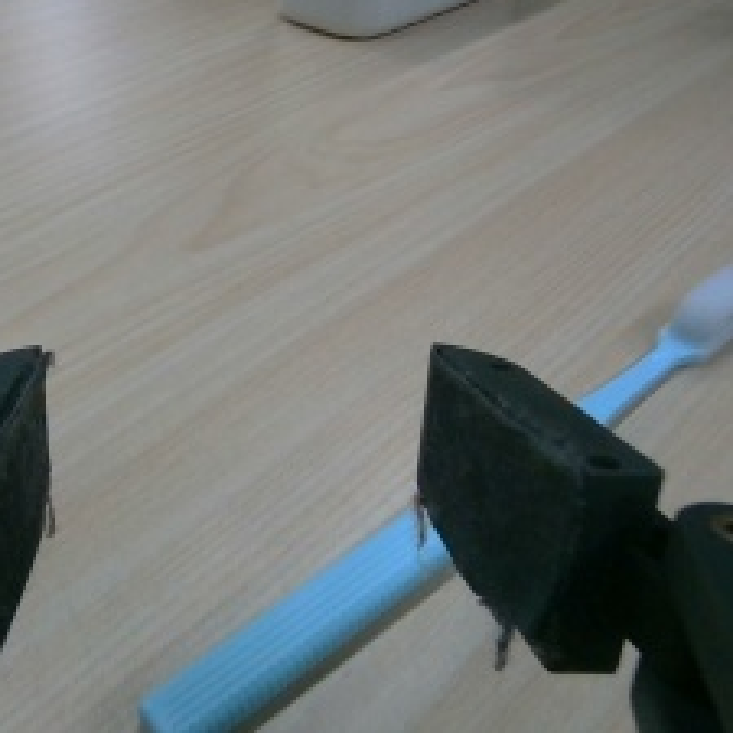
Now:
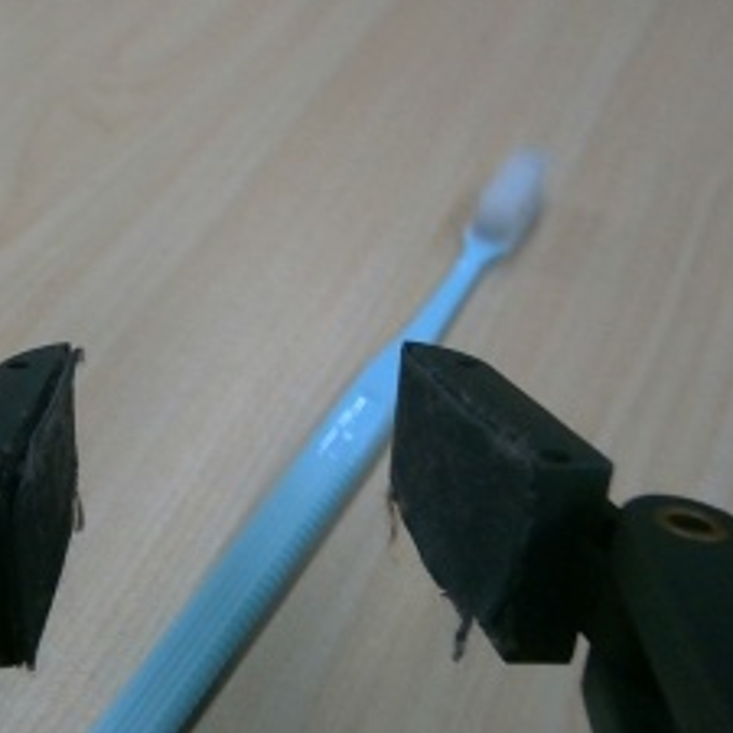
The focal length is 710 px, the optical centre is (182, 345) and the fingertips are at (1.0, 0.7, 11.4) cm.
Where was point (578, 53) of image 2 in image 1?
out of view
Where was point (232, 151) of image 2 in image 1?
[430, 222]
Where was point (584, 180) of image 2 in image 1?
out of view
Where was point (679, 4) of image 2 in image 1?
out of view
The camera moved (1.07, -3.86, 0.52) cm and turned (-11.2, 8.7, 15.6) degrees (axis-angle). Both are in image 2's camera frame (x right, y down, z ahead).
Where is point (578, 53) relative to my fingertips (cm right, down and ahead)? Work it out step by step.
In image 1: out of view, so can't triangulate
Estimated depth ≈ 21.9 cm
Right of the camera = (x − centre x) × depth / focal length = (578 − 182) × 21.9 / 710 = 12.2 cm
Down from the camera = (y − centre y) × depth / focal length = (53 − 345) × 21.9 / 710 = -9.0 cm
Offset = (right, down, depth) − fingertips = (12.2, -9.0, 21.9) − (1.0, 0.7, 11.4) = (11.2, -9.7, 10.5) cm
Between the fingers? no
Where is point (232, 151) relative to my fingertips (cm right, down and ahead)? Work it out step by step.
In image 1: (430, 222)
Lens distortion: small
Without the rotation = (430, 222) rotated by (11.2, -8.7, -15.6) degrees = (265, 30)
Parallax in y = 30 − 151 = -121 px
Pixels from centre = 30 − 345 = -315 px
Depth = (focal length × move down − pixels from centre × move ahead) / parallax = (710 × (-3.86) − (-315) × 0.52) / (-121) = (-2740.6 − (-163.8)) / (-121) = -2576.8 / (-121) = 21.3 cm
Right of the camera = (x − centre x) × depth / focal length = (232 − 182) × 21.3 / 710 = 1.5 cm
Down from the camera = (y − centre y) × depth / focal length = (151 − 345) × 21.3 / 710 = -5.8 cm
Offset = (right, down, depth) − fingertips = (1.5, -5.8, 21.3) − (1.0, 0.7, 11.4) = (0.5, -6.5, 9.9) cm
Between the fingers? no
